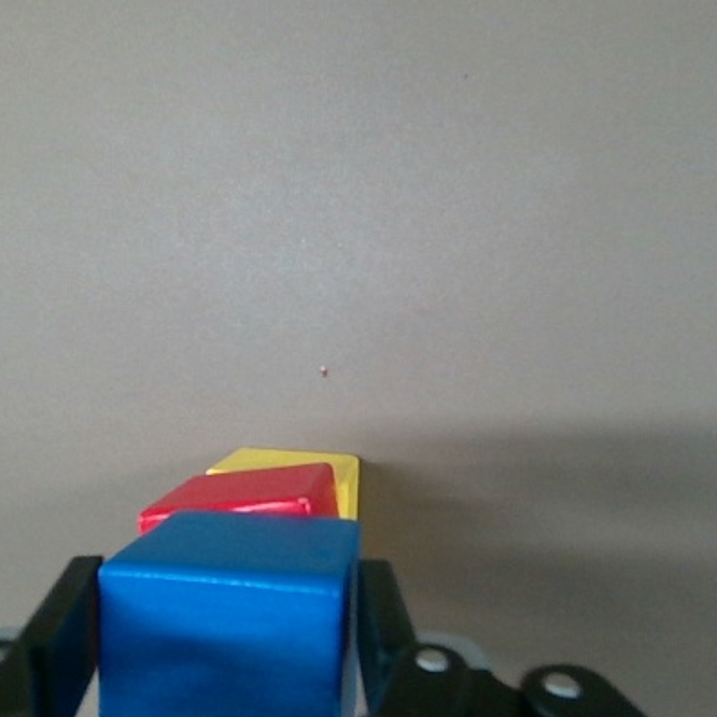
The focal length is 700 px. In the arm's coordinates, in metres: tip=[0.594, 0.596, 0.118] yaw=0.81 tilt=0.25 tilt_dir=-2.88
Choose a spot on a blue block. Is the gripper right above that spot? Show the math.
Blue block: pixel (228, 669)
Going straight down, the gripper lands at: (236, 596)
Error right in the image ≈ 0.008 m
Error up in the image ≈ -0.002 m
Image right, in the arm's axes = (cos(yaw), sin(yaw)) = (cos(0.81), sin(0.81)) = (0.689, 0.724)
Image up, in the arm's axes = (-sin(yaw), cos(yaw)) = (-0.724, 0.689)
Move = error right × image right + error up × image up = 0.008 × (0.689, 0.724) + (-0.002) × (-0.724, 0.689) = (0.007, 0.004) m
Target = tip + move = (0.594, 0.596) + (0.007, 0.004) = (0.601, 0.600) m
Length of the move = √(0.007² + 0.004²) = 0.008 m
Lined up (within 0.02 m)? 0.008 < 0.02, so yes
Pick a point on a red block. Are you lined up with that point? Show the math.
Red block: pixel (291, 488)
Going straight down, the gripper lands at: (236, 596)
Error right in the image ≈ 0.009 m
Error up in the image ≈ 0.021 m
Image right, in the arm's axes = (cos(yaw), sin(yaw)) = (cos(0.81), sin(0.81)) = (0.689, 0.724)
Image up, in the arm's axes = (-sin(yaw), cos(yaw)) = (-0.724, 0.689)
Move = error right × image right + error up × image up = 0.009 × (0.689, 0.724) + 0.021 × (-0.724, 0.689) = (-0.009, 0.021) m
Target = tip + move = (0.594, 0.596) + (-0.009, 0.021) = (0.585, 0.617) m
Length of the move = √((-0.009)² + 0.021²) = 0.023 m
Lined up (within 0.02 m)? 0.023 ≥ 0.02, so no
